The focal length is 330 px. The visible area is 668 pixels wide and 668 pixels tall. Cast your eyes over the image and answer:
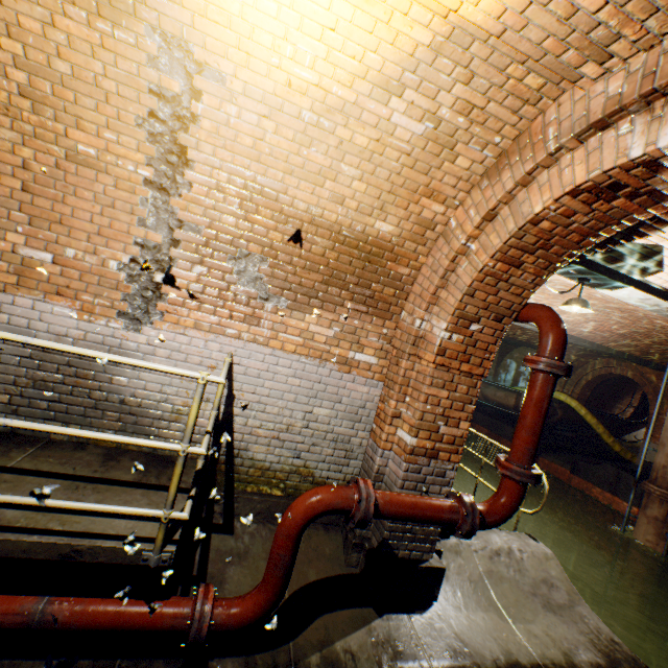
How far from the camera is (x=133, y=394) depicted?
341 cm

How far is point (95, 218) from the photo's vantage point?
311 cm

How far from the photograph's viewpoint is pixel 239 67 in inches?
99.4

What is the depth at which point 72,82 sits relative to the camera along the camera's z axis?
8.59ft

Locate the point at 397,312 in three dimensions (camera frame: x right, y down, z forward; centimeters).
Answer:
(75, -25, 397)

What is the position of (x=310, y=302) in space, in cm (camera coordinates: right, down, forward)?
(-26, -36, 373)

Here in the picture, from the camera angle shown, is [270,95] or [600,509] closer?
[270,95]

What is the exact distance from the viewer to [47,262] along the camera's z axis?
3.10 meters

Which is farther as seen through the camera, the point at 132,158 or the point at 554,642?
the point at 554,642

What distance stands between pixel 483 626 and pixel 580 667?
3.15 feet

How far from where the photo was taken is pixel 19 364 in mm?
3141

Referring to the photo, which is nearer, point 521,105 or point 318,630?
point 521,105

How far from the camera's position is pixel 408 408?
12.1ft

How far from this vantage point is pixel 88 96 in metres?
2.68

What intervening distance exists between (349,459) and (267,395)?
1.31 m

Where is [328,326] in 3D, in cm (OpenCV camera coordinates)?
(-7, -9, 383)

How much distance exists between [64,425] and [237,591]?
7.55ft

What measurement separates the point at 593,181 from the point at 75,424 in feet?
15.9

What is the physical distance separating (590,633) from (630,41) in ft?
18.4

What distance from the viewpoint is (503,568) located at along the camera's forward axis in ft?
14.1

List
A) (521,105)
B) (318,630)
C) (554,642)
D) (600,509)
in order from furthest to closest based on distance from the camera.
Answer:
(600,509), (554,642), (318,630), (521,105)

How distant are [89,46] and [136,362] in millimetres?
2390

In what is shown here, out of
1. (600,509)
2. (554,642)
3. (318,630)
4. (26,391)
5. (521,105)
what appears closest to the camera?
(521,105)
